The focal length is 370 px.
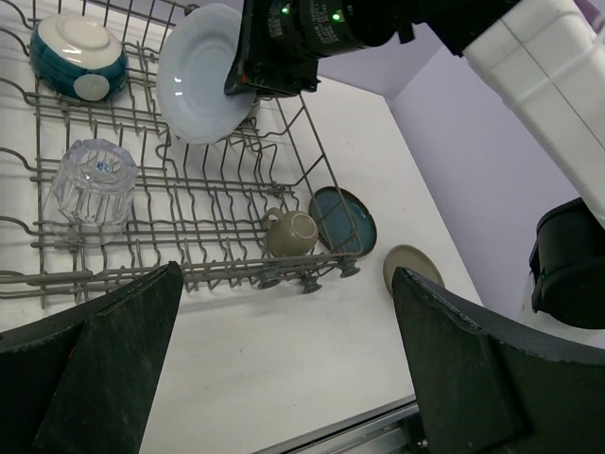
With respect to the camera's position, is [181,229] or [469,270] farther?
[469,270]

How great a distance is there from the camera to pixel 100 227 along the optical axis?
396 millimetres

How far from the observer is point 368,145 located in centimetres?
83.0

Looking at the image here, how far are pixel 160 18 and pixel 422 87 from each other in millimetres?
631

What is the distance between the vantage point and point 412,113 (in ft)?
3.16

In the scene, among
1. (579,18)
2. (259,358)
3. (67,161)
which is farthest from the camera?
(259,358)

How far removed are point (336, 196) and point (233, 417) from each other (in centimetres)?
40.2

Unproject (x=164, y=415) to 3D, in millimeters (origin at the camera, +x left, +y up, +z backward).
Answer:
(139, -190, -374)

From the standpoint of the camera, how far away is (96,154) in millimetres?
362

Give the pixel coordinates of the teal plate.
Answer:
(342, 218)

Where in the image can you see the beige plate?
[411, 267]

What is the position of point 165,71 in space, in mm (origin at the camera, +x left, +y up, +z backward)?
(158, 185, -429)

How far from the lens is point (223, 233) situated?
51.4 cm

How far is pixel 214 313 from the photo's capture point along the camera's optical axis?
17.85 inches

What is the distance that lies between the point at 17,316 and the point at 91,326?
349 millimetres

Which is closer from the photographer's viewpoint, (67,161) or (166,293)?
(166,293)

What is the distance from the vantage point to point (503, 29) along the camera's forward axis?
0.21 m

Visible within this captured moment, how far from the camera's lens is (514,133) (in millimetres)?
754

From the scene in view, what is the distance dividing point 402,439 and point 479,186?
55.7 cm
